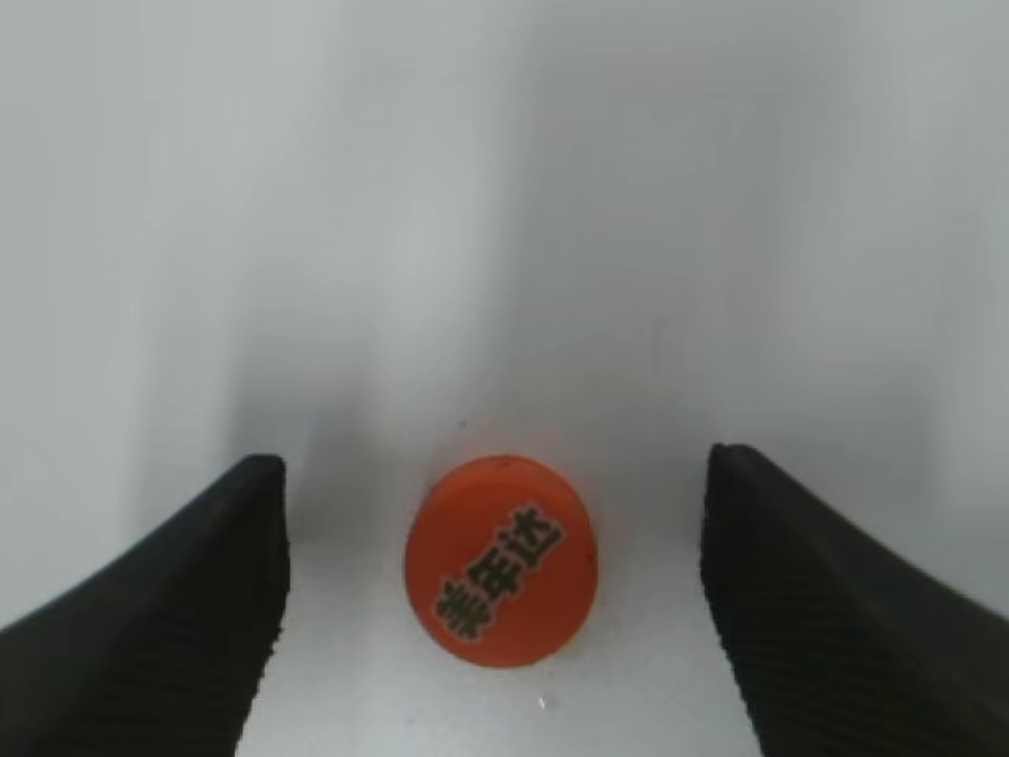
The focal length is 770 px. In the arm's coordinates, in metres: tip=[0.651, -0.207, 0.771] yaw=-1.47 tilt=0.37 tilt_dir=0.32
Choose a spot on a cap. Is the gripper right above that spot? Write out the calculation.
Cap: at (500, 560)
Going straight down, the gripper lands at: (500, 512)
Gap right in the picture ≈ 0.001 m
Gap up in the picture ≈ -0.003 m
Picture right, in the arm's axes = (cos(yaw), sin(yaw)) = (cos(-1.47), sin(-1.47)) = (0.101, -0.995)
Picture up, in the arm's axes = (-sin(yaw), cos(yaw)) = (0.995, 0.101)
Move = gap right × picture right + gap up × picture up = 0.001 × (0.101, -0.995) + (-0.003) × (0.995, 0.101) = (-0.003, -0.001) m
Target = tip + move = (0.651, -0.207) + (-0.003, -0.001) = (0.648, -0.208) m
Distance to move = √((-0.003)² + (-0.001)²) = 0.003 m
Lined up (within 0.02 m)? 0.003 < 0.02, so yes
